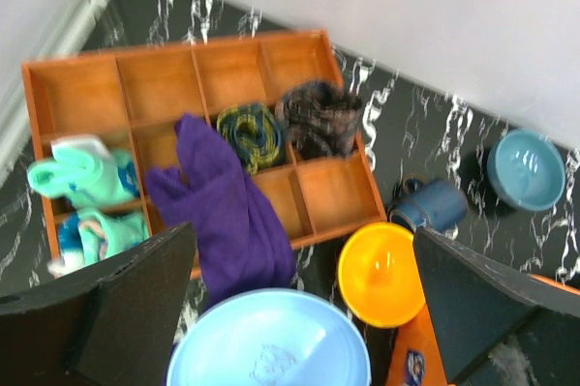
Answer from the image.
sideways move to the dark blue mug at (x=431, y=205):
right by 14.5 cm
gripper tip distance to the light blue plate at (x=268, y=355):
30.2 cm
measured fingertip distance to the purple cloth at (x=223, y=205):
22.2 cm
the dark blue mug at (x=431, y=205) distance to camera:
45.3 cm
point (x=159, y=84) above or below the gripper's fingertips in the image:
above
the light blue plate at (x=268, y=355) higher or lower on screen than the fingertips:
lower
